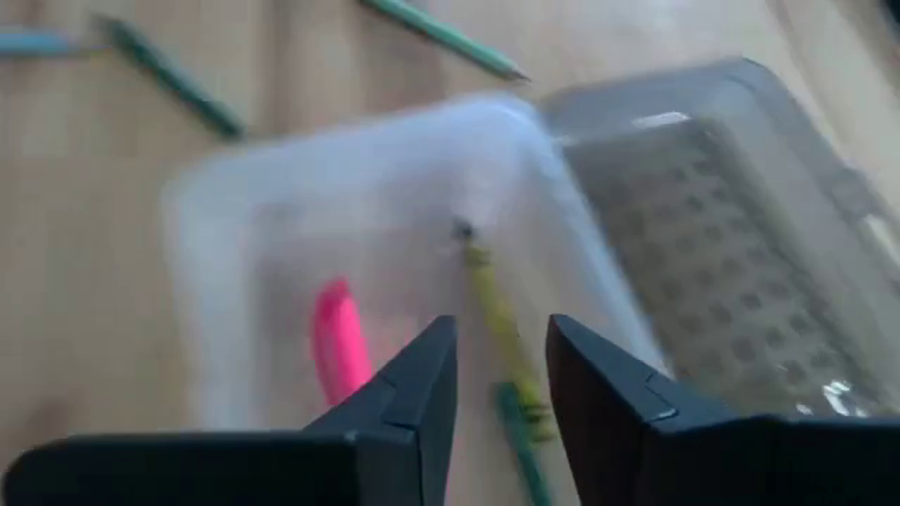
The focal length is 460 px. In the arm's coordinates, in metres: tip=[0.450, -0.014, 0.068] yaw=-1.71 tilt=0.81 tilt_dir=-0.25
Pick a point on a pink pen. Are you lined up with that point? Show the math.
Pink pen: pixel (335, 357)
Going straight down, the gripper lands at: (464, 383)
Error right in the image ≈ -0.047 m
Error up in the image ≈ 0.006 m
Image right, in the arm's axes = (cos(yaw), sin(yaw)) = (cos(-1.71), sin(-1.71)) = (-0.139, -0.990)
Image up, in the arm's axes = (-sin(yaw), cos(yaw)) = (0.990, -0.139)
Move = error right × image right + error up × image up = -0.047 × (-0.139, -0.990) + 0.006 × (0.990, -0.139) = (0.012, 0.046) m
Goal = tip + move = (0.450, -0.014) + (0.012, 0.046) = (0.462, 0.032) m
Length of the move = √(0.012² + 0.046²) = 0.048 m
Lined up (within 0.02 m)? 0.048 ≥ 0.02, so no
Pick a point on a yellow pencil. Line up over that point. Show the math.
Yellow pencil: pixel (495, 326)
Going straight down, the gripper lands at: (464, 383)
Error right in the image ≈ 0.012 m
Error up in the image ≈ 0.022 m
Image right, in the arm's axes = (cos(yaw), sin(yaw)) = (cos(-1.71), sin(-1.71)) = (-0.139, -0.990)
Image up, in the arm's axes = (-sin(yaw), cos(yaw)) = (0.990, -0.139)
Move = error right × image right + error up × image up = 0.012 × (-0.139, -0.990) + 0.022 × (0.990, -0.139) = (0.020, -0.015) m
Goal = tip + move = (0.450, -0.014) + (0.020, -0.015) = (0.470, -0.029) m
Length of the move = √(0.020² + (-0.015)²) = 0.025 m
Lined up before moving (within 0.02 m)? 0.025 ≥ 0.02, so no
